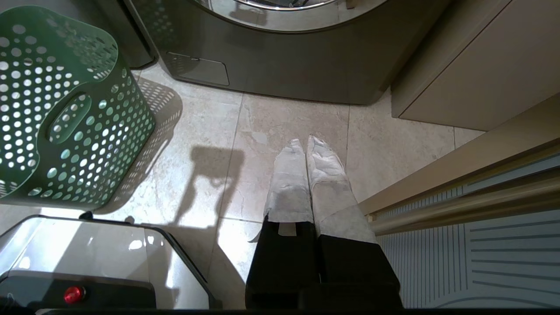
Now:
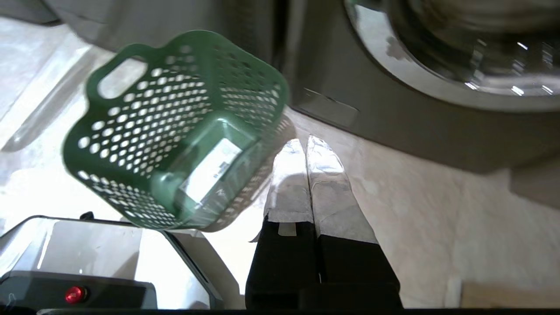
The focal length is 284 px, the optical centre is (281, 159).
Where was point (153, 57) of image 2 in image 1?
out of view
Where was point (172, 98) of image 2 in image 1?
[28, 84]
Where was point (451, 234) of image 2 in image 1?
[342, 165]
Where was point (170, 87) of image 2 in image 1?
[19, 72]
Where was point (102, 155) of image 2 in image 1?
out of view
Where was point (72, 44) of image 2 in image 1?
out of view
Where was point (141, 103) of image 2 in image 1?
out of view
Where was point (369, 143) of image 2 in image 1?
[256, 98]
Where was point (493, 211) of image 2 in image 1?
[378, 136]
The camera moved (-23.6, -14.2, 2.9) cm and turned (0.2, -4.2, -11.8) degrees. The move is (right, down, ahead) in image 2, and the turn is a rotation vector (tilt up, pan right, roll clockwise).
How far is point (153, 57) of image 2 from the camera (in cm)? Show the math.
Match in image 1: out of view, so can't triangulate
Estimated depth ≈ 55.3 cm
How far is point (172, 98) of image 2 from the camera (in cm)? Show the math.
Match in image 1: (28, 84)
Lens distortion: small
Without the rotation = (28, 84) rotated by (-0.2, 4.2, 11.8) degrees = (82, 44)
Parallax in x = 82 − 172 = -90 px
Pixels from centre = 82 − 281 = -199 px
Depth = (focal length × move right − pixels from centre × move ahead) / parallax = (284 × (-23.6) − (-199) × 2.9) / (-90) = (-6702.4 − (-577.1)) / (-90) = -6125.3 / (-90) = 68.1 cm
